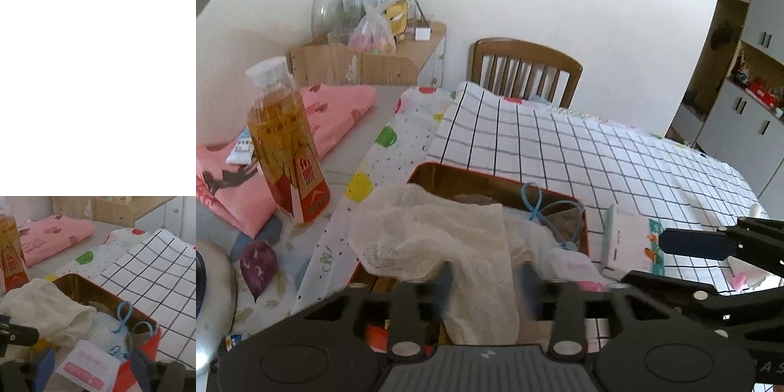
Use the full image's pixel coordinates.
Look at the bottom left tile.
**Question:** closest to cam between the cream gauze cloth seen at x=49, y=310 and the cluttered cabinet seen at x=120, y=196?
**Answer:** the cream gauze cloth

**Question:** Is the distance from the camera to the pink-and-white sachet seen at x=89, y=371 smaller than the distance from the camera to the spot at pixel x=168, y=278? Return a boolean.
**Answer:** true

**Question:** Tell me the distance from the viewpoint to the spot at pixel x=96, y=264. In meters, please. No need to be exact.
**Answer:** 0.52 meters

